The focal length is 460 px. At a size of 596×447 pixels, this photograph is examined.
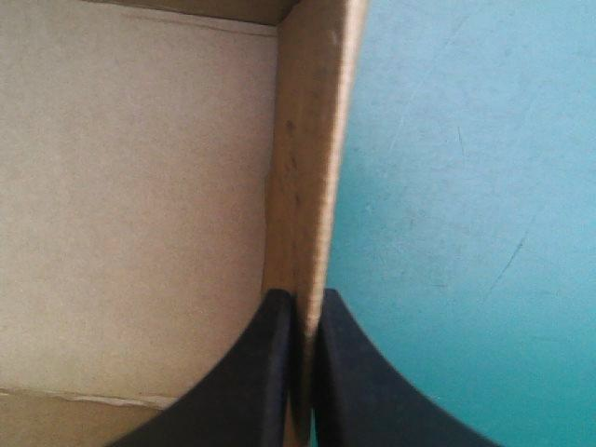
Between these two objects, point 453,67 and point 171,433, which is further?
point 453,67

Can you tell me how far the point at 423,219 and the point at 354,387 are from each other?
0.446ft

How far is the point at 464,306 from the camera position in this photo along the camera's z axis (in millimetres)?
210

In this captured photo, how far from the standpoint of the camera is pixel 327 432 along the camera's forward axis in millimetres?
84

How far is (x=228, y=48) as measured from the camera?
17.8cm

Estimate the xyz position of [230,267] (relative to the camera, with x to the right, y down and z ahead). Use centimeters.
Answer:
(-2.8, 2.8, 19.6)

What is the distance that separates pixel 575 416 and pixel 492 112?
0.152m

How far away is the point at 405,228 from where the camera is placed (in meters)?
0.203

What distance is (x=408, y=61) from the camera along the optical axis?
188 mm

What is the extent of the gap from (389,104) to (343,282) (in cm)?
8.1

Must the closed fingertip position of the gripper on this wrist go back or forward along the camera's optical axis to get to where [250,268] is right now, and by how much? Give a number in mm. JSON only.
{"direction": "forward", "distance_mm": 74}

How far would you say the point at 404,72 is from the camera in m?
0.189

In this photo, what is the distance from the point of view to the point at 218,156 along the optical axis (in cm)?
18.6

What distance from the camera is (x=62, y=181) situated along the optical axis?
188 mm

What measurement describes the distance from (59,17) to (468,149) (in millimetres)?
170

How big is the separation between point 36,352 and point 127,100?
0.119m

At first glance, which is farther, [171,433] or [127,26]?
[127,26]

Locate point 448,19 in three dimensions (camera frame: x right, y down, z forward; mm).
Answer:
(60, -73, 184)

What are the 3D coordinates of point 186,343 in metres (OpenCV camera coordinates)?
(-0.049, 0.062, 0.204)

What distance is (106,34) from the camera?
176 mm

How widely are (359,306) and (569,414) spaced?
115mm

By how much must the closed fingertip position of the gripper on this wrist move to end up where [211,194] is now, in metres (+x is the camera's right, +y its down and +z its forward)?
(-0.036, -0.035, 0.067)

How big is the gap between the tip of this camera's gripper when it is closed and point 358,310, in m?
0.094

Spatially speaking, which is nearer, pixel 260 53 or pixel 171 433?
pixel 171 433

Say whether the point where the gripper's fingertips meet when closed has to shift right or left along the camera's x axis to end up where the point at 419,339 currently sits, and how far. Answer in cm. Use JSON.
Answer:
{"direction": "right", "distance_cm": 5.5}
